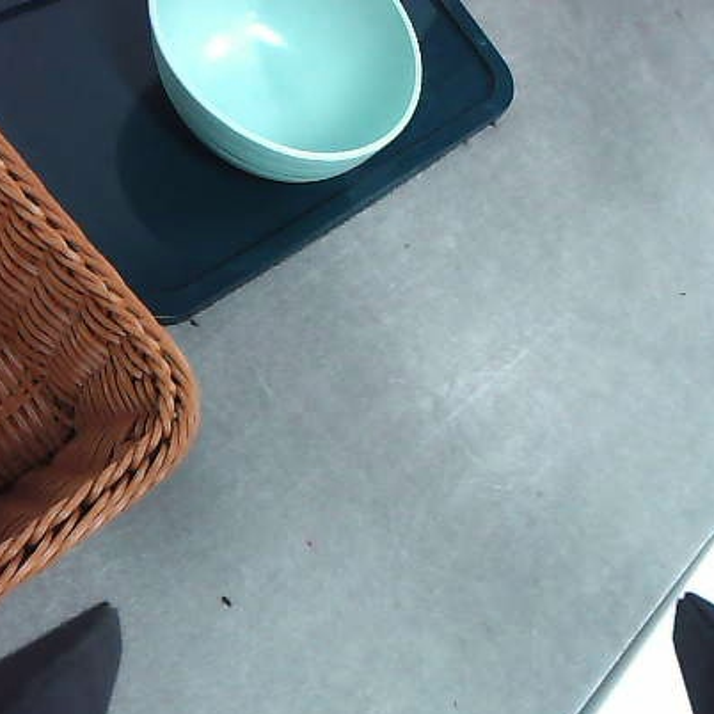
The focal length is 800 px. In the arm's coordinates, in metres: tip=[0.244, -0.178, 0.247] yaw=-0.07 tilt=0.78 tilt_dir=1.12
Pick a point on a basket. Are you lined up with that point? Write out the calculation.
Basket: at (77, 386)
Going straight down, the gripper lands at: (211, 686)
Error right in the picture: about -0.064 m
Error up in the picture: about 0.109 m
Picture right, in the arm's axes = (cos(yaw), sin(yaw)) = (cos(-0.07), sin(-0.07)) = (0.998, -0.070)
Picture up, in the arm's axes = (-sin(yaw), cos(yaw)) = (0.070, 0.998)
Move = error right * picture right + error up * picture up = -0.064 * (0.998, -0.070) + 0.109 * (0.070, 0.998) = (-0.056, 0.113) m
Target = tip + move = (0.244, -0.178) + (-0.056, 0.113) = (0.188, -0.065) m
Length of the move = sqrt((-0.056)^2 + 0.113^2) = 0.126 m
Lined up (within 0.02 m)? 0.126 >= 0.02, so no
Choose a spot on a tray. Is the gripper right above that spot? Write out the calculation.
Tray: at (61, 71)
Going straight down, the gripper lands at: (211, 686)
Error right in the picture: about -0.088 m
Error up in the picture: about 0.262 m
Picture right, in the arm's axes = (cos(yaw), sin(yaw)) = (cos(-0.07), sin(-0.07)) = (0.998, -0.070)
Picture up, in the arm's axes = (-sin(yaw), cos(yaw)) = (0.070, 0.998)
Move = error right * picture right + error up * picture up = -0.088 * (0.998, -0.070) + 0.262 * (0.070, 0.998) = (-0.069, 0.268) m
Target = tip + move = (0.244, -0.178) + (-0.069, 0.268) = (0.175, 0.090) m
Length of the move = sqrt((-0.069)^2 + 0.268^2) = 0.277 m
Lined up (within 0.02 m)? 0.277 >= 0.02, so no
